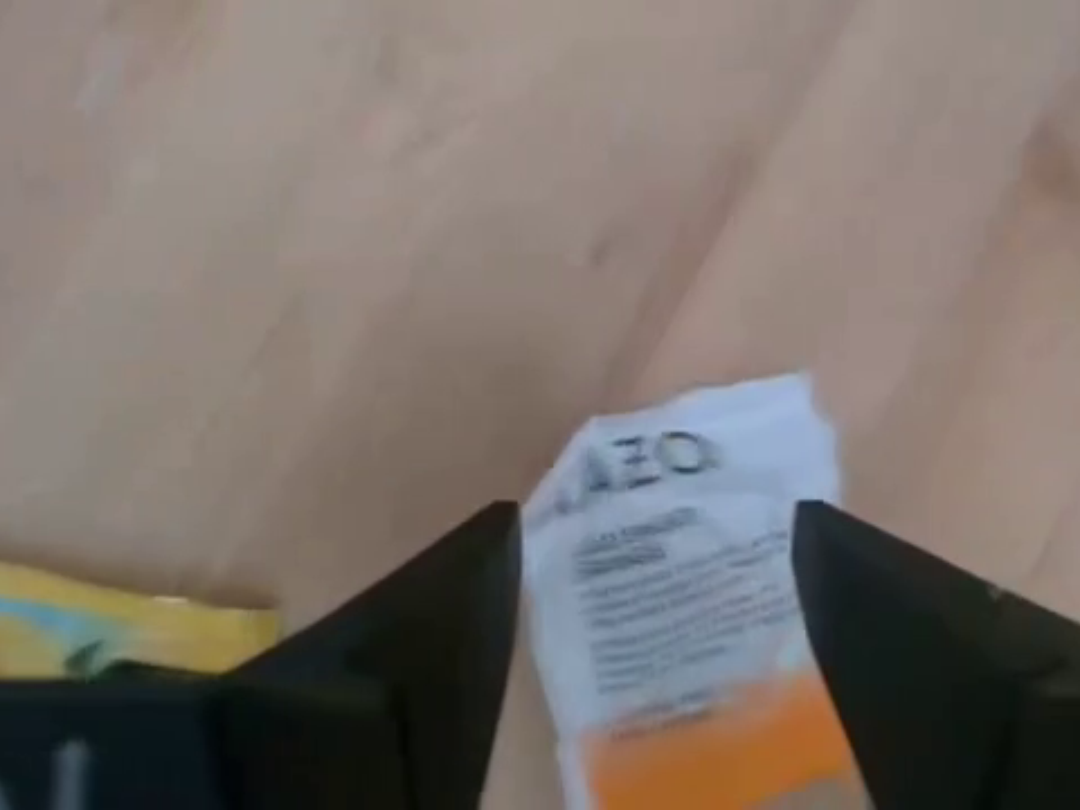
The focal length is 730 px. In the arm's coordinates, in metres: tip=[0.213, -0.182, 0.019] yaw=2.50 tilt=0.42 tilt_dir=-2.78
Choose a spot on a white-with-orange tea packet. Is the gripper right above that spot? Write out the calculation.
White-with-orange tea packet: pixel (691, 588)
Going straight down, the gripper lands at: (622, 518)
Offset right in the picture ≈ 0.014 m
Offset up in the picture ≈ -0.014 m
Picture right, in the arm's axes = (cos(yaw), sin(yaw)) = (cos(2.50), sin(2.50)) = (-0.801, 0.598)
Picture up, in the arm's axes = (-sin(yaw), cos(yaw)) = (-0.598, -0.801)
Move = offset right × picture right + offset up × picture up = 0.014 × (-0.801, 0.598) + (-0.014) × (-0.598, -0.801) = (-0.003, 0.020) m
Target = tip + move = (0.213, -0.182) + (-0.003, 0.020) = (0.210, -0.162) m
Length of the move = √((-0.003)² + 0.020²) = 0.02022 m
Lined up (within 0.02 m)? 0.02022 ≥ 0.02, so no
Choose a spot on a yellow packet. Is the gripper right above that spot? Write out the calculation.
Yellow packet: pixel (5, 635)
Going straight down, the gripper lands at: (622, 518)
Offset right in the picture ≈ -0.101 m
Offset up in the picture ≈ -0.017 m
Picture right, in the arm's axes = (cos(yaw), sin(yaw)) = (cos(2.50), sin(2.50)) = (-0.801, 0.598)
Picture up, in the arm's axes = (-sin(yaw), cos(yaw)) = (-0.598, -0.801)
Move = offset right × picture right + offset up × picture up = -0.101 × (-0.801, 0.598) + (-0.017) × (-0.598, -0.801) = (0.091, -0.047) m
Target = tip + move = (0.213, -0.182) + (0.091, -0.047) = (0.304, -0.229) m
Length of the move = √(0.091² + (-0.047)²) = 0.102 m
Lined up (within 0.02 m)? 0.102 ≥ 0.02, so no
